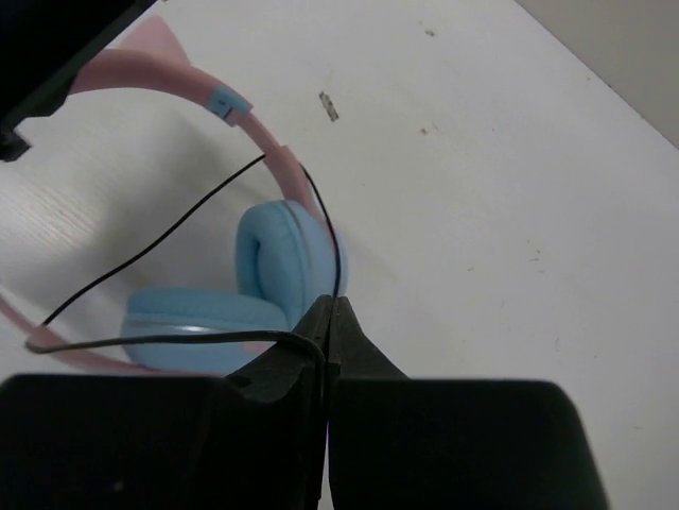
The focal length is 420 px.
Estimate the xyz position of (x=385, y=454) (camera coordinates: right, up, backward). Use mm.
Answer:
(3, -15, -30)

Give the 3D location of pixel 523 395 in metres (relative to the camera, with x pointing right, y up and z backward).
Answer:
(0.014, -0.011, -0.033)

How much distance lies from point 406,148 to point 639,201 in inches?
12.74

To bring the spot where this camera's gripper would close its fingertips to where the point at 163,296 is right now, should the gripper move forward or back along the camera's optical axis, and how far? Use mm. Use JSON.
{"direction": "forward", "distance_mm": 65}

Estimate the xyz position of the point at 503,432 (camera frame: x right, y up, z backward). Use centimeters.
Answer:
(1.1, -1.3, -3.1)

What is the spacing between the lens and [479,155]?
0.443 meters

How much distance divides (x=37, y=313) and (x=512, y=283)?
0.398 metres

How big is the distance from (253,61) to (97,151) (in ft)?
0.518

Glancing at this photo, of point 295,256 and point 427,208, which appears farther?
point 427,208

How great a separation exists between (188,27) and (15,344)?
0.289 metres

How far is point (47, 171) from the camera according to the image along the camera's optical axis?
301 mm

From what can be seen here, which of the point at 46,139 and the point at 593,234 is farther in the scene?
the point at 593,234

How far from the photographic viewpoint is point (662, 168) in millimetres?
548

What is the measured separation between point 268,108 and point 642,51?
465mm

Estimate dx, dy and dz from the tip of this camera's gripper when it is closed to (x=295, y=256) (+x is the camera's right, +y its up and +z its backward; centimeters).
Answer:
(-2.4, 1.6, -8.7)

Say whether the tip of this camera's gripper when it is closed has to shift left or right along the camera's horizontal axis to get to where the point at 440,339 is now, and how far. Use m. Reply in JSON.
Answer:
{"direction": "right", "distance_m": 0.088}

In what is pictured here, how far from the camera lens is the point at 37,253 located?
28.6 centimetres

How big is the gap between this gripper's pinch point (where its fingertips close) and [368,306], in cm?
21.1

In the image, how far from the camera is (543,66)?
0.518 meters

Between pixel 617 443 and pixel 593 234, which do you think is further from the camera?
pixel 593 234

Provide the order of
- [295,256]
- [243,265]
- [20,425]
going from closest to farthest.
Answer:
[20,425] → [295,256] → [243,265]

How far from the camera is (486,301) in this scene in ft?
1.306

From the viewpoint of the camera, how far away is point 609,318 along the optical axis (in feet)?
1.463

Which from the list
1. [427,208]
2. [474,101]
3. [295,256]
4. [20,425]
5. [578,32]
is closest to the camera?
[20,425]

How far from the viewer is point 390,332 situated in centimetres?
35.8

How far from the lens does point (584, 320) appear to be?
43.3 centimetres

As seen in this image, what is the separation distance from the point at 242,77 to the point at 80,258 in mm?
204
